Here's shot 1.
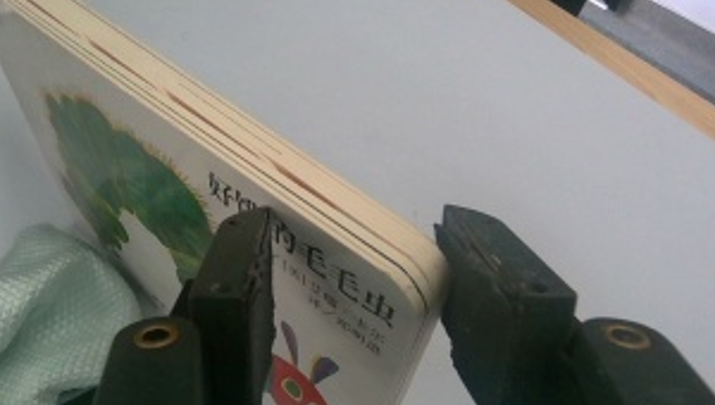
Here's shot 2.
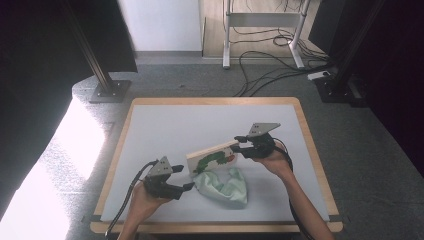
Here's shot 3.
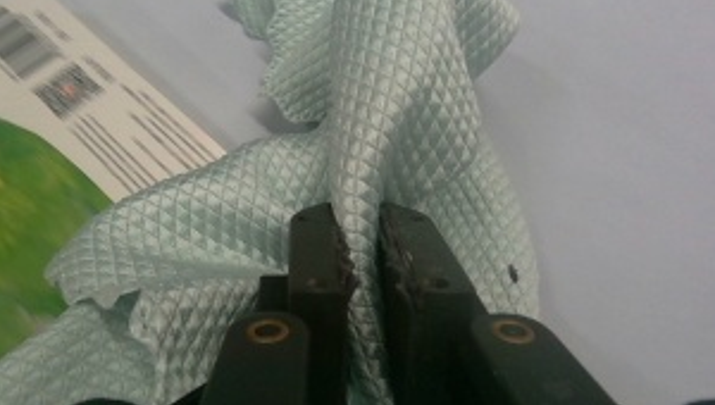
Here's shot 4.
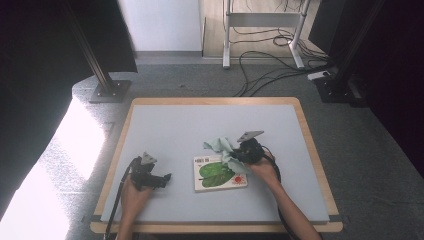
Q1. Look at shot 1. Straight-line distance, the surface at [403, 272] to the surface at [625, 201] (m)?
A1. 0.247 metres

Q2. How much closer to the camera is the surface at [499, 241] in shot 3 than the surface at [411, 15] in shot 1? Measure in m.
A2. 0.309 metres

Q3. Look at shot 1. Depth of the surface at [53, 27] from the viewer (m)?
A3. 0.129 metres

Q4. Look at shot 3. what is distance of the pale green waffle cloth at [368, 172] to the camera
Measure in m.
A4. 0.093 metres

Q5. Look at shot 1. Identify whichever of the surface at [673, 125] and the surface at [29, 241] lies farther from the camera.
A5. the surface at [673, 125]

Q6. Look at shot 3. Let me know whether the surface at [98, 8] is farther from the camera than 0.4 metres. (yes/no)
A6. no

